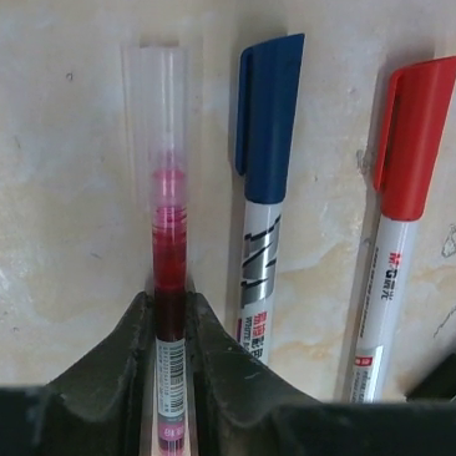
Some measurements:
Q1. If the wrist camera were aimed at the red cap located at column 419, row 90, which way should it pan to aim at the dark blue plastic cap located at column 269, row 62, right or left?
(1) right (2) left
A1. 2

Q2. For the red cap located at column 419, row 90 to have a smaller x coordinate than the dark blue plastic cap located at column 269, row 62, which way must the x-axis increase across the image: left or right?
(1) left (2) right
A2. 1

